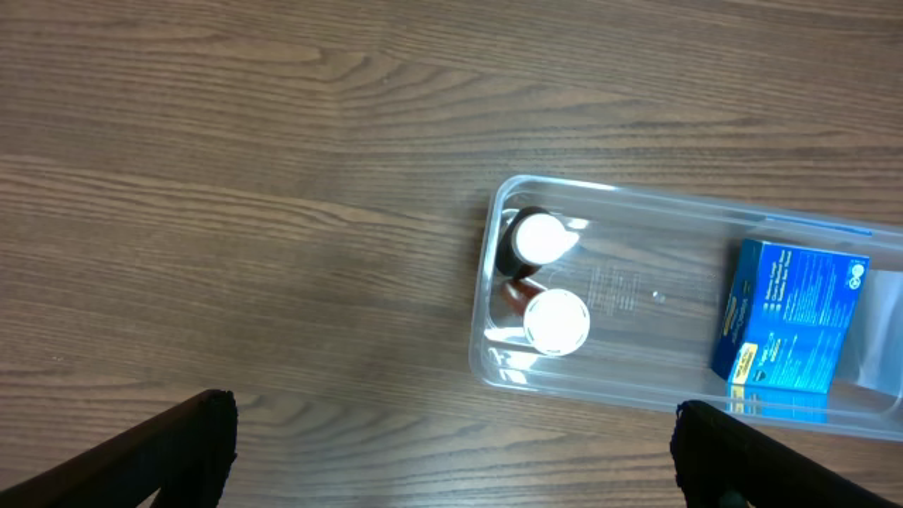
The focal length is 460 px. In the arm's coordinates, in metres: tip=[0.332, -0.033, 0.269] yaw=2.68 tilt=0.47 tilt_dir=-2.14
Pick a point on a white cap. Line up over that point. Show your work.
White cap: pixel (556, 315)
Spot straight below the gripper: (432, 300)
Offset right in the picture: about 0.062 m
Offset up in the picture: about 0.005 m, ignoring height (the point only appears below the landing spot because of the viewpoint)
Picture right, in the arm's axes = (cos(yaw), sin(yaw)) = (cos(2.68), sin(2.68)) = (-0.895, 0.445)
Picture up, in the arm's axes = (-sin(yaw), cos(yaw)) = (-0.445, -0.895)
Move = offset right * picture right + offset up * picture up = 0.062 * (-0.895, 0.445) + 0.005 * (-0.445, -0.895) = (-0.058, 0.023) m
New position = tip + move = (0.332, -0.033) + (-0.058, 0.023) = (0.274, -0.010) m
Distance to move = sqrt((-0.058)^2 + 0.023^2) = 0.062 m
Lined up before moving (within 0.02 m)? 0.062 >= 0.02, so no
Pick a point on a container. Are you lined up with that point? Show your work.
Container: pixel (644, 267)
Spot straight below the gripper: (432, 300)
Offset right in the picture: about 0.176 m
Offset up in the picture: about 0.028 m
Picture right, in the arm's axes = (cos(yaw), sin(yaw)) = (cos(2.68), sin(2.68)) = (-0.895, 0.445)
Picture up, in the arm's axes = (-sin(yaw), cos(yaw)) = (-0.445, -0.895)
Move = offset right * picture right + offset up * picture up = 0.176 * (-0.895, 0.445) + 0.028 * (-0.445, -0.895) = (-0.170, 0.053) m
New position = tip + move = (0.332, -0.033) + (-0.170, 0.053) = (0.162, 0.020) m
Distance to move = sqrt((-0.170)^2 + 0.053^2) = 0.178 m
Lined up (within 0.02 m)? 0.178 >= 0.02, so no
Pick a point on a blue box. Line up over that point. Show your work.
Blue box: pixel (797, 282)
Spot straight below the gripper: (432, 300)
Offset right in the picture: about 0.275 m
Offset up in the picture: about 0.018 m
Picture right, in the arm's axes = (cos(yaw), sin(yaw)) = (cos(2.68), sin(2.68)) = (-0.895, 0.445)
Picture up, in the arm's axes = (-sin(yaw), cos(yaw)) = (-0.445, -0.895)
Move = offset right * picture right + offset up * picture up = 0.275 * (-0.895, 0.445) + 0.018 * (-0.445, -0.895) = (-0.254, 0.106) m
New position = tip + move = (0.332, -0.033) + (-0.254, 0.106) = (0.078, 0.073) m
Distance to move = sqrt((-0.254)^2 + 0.106^2) = 0.275 m
Lined up before moving (within 0.02 m)? 0.275 >= 0.02, so no
